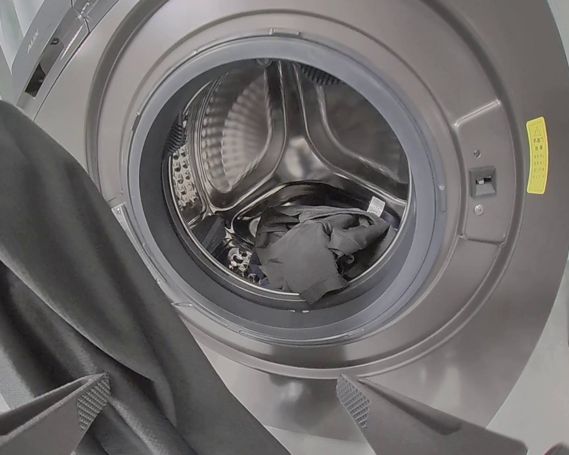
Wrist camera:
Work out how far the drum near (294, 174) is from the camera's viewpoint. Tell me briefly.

49.0 centimeters, roughly.

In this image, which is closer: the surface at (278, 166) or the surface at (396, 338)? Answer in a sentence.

The surface at (396, 338) is the nearer one.

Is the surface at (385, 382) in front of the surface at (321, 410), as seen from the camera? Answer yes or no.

yes

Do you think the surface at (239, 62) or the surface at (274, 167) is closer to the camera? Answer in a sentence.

The surface at (239, 62) is nearer.

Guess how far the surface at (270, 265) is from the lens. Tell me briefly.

39.4 centimeters from the camera.

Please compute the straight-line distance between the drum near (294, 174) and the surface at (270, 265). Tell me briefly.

Best guess: 19.5 centimeters.

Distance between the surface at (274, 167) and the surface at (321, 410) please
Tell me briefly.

Close to 44.6 centimeters.

